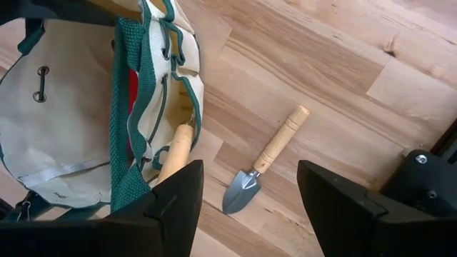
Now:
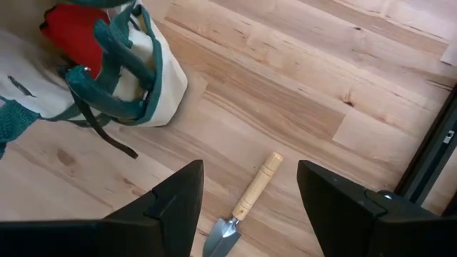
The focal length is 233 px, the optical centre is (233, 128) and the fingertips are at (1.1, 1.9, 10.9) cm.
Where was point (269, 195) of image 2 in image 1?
[291, 150]
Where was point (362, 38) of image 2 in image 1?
out of view
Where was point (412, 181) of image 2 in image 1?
[453, 142]
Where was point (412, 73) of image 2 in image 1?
out of view
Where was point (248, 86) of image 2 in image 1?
[276, 32]
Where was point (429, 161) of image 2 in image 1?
out of view
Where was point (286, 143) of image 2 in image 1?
[314, 96]
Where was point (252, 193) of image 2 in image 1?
[275, 147]
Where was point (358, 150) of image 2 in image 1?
[395, 107]
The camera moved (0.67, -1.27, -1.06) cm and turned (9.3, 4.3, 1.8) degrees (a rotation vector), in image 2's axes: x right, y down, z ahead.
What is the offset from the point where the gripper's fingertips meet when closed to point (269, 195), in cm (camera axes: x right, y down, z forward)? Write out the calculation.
In image 1: (291, 150)
Lens distortion: small
Corrected for the turn = (291, 150) rotated by (-9.3, -4.3, -1.8) degrees = (275, 187)
Disparity in y = 187 - 195 = -8 px, too small to triangulate
Depth by eye ≈ 28.2 cm
Right of the camera = (x - centre x) * depth / focal length = (269 - 233) * 28.2 / 233 = 4.4 cm
Down from the camera = (y - centre y) * depth / focal length = (195 - 128) * 28.2 / 233 = 8.1 cm
Offset = (right, down, depth) - fingertips = (4.4, 8.1, 28.2) - (1.1, 1.9, 10.9) = (3.3, 6.2, 17.3) cm
Between the fingers? no
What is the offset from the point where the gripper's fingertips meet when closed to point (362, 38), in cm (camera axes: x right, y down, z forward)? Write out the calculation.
In image 1: out of view, so can't triangulate
Depth by eye ≈ 26.6 cm
Right of the camera ≈ 14.9 cm
Down from the camera ≈ -10.4 cm
Offset = (right, down, depth) - fingertips = (14.9, -10.4, 26.6) - (1.1, 1.9, 10.9) = (13.8, -12.3, 15.7) cm
Between the fingers? no
